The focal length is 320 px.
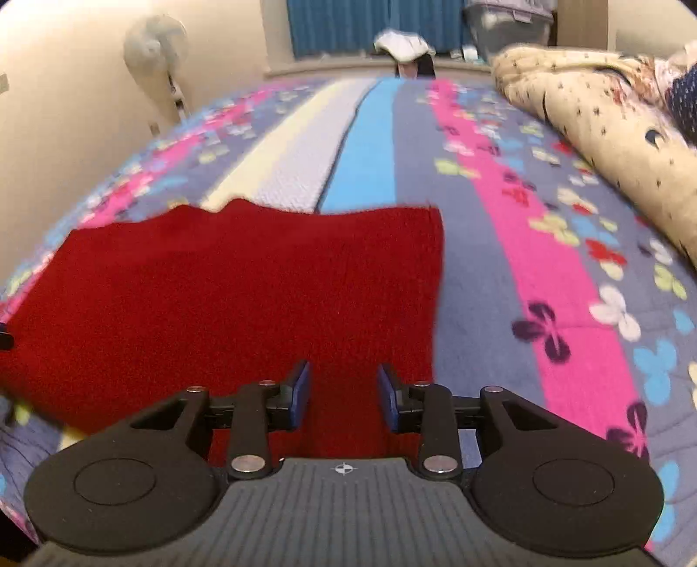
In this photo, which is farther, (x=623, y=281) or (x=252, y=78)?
(x=252, y=78)

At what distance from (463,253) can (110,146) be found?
203.0cm

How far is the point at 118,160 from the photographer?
1496mm

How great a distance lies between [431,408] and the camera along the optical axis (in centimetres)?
8.2

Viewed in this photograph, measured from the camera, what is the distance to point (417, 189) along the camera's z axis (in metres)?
0.44

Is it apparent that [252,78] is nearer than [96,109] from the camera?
No

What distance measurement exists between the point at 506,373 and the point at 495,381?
0.01 meters

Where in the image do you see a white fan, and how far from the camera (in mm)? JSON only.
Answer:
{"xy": [157, 47], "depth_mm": 1257}

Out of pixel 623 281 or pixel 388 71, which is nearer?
pixel 623 281

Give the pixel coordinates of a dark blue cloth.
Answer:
[684,104]

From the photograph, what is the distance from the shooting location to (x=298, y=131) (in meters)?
0.70

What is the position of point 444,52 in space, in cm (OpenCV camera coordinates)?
(67.2, -164.2, 171.3)

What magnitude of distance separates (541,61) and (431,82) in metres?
0.54

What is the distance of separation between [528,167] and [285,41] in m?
2.33

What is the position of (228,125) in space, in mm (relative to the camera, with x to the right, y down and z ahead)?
(-356, -505, 851)

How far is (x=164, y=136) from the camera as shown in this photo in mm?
913

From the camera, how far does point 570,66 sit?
0.68 m

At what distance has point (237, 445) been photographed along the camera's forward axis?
0.06 metres

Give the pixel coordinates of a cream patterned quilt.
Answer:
(610,131)

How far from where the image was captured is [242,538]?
37 mm
